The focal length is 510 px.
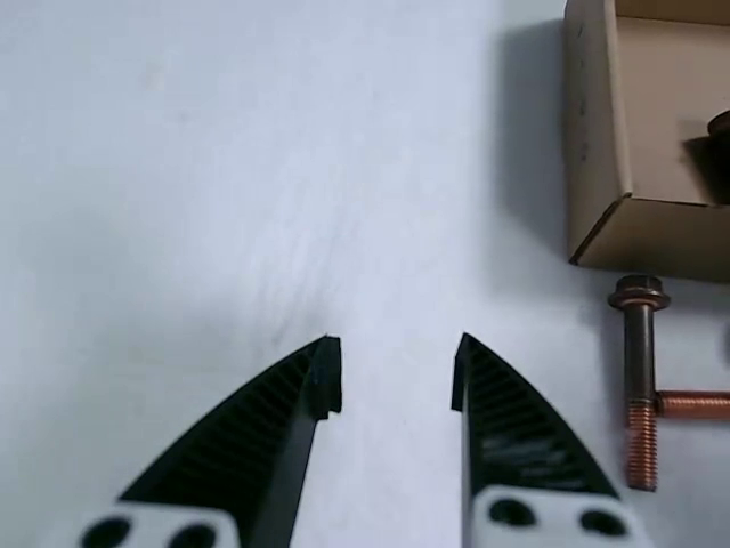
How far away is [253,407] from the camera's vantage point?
4.16 inches

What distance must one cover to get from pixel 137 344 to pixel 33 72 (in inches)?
7.16

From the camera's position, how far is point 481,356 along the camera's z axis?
4.88 inches

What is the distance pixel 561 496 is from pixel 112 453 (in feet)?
0.550

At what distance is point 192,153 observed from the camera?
0.831 feet

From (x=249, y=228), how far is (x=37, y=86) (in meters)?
0.155

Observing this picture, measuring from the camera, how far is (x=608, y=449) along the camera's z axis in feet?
0.611

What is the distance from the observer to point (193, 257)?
0.742 feet

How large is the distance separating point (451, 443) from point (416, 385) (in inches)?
0.96

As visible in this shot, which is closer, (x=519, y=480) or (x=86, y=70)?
(x=519, y=480)

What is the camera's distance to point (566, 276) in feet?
0.715

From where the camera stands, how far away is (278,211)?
0.776 feet

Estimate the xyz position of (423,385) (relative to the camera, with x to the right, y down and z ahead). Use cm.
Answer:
(2.2, 4.3, 19.8)

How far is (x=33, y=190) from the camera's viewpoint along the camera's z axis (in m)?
0.245

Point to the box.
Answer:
(592, 137)

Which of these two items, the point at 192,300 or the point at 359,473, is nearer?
the point at 359,473

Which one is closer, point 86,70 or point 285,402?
point 285,402

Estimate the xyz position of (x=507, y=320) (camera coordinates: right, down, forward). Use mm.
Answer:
(57, 19, 209)
